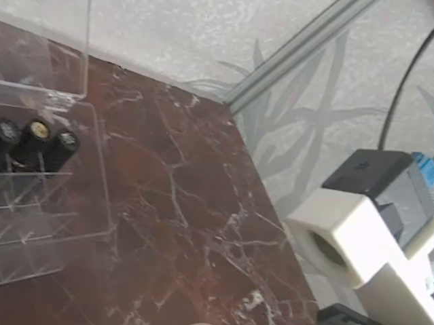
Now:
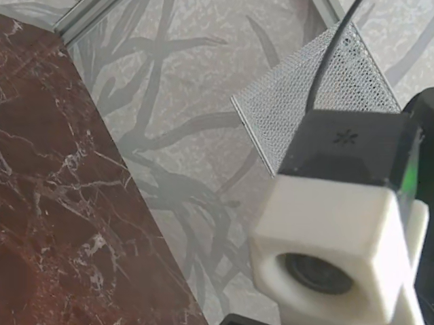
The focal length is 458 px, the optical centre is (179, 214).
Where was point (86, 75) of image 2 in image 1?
[249, 142]
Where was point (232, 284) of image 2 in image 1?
out of view
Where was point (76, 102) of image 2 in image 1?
[240, 166]
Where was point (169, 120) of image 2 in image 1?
hidden
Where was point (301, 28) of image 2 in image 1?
out of view
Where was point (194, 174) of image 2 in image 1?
hidden
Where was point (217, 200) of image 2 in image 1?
hidden
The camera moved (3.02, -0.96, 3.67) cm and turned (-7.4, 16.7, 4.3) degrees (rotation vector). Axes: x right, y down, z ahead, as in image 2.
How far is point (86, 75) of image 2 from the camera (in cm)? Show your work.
Same point in image 1: (249, 142)
Lens distortion: small, but non-square pixels can throw off triangulation
Depth by eye: about 84.0 cm
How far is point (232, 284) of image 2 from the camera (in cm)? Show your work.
Same point in image 1: out of view, so can't triangulate
Depth by eye: about 80.3 cm
